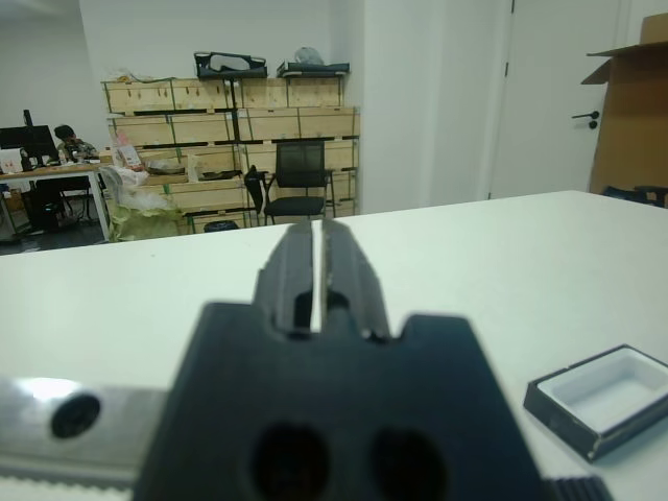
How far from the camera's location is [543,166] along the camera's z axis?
253.2cm

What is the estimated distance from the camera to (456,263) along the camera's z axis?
43.6 centimetres

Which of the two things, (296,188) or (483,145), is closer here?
(296,188)

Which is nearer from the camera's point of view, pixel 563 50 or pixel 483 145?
pixel 563 50

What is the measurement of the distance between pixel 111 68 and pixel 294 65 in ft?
5.753

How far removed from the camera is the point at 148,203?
2.351 m

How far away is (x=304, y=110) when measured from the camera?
9.080 ft

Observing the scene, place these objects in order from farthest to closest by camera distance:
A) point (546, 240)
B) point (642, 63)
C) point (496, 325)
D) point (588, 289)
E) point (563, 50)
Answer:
point (563, 50)
point (642, 63)
point (546, 240)
point (588, 289)
point (496, 325)

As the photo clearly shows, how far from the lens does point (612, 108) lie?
178.7cm

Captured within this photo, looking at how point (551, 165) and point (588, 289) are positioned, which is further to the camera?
point (551, 165)

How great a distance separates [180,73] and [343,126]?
170.9cm

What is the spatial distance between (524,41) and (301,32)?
203.3 centimetres

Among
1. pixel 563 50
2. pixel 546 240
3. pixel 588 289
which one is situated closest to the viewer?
pixel 588 289

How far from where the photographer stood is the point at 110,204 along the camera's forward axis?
2400 millimetres

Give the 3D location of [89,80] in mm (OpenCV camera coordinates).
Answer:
(-2423, -1827, 3251)

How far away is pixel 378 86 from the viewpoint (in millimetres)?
2662

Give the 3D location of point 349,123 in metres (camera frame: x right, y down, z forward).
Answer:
(0.309, -1.186, 2.855)

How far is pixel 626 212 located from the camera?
2.092ft

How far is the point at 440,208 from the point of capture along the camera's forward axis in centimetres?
75.1

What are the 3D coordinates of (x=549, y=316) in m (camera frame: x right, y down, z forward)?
(0.233, 0.065, 0.306)

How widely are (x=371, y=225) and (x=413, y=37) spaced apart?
2720 millimetres

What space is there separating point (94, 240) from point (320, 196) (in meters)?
2.218

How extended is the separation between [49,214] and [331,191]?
299.0cm
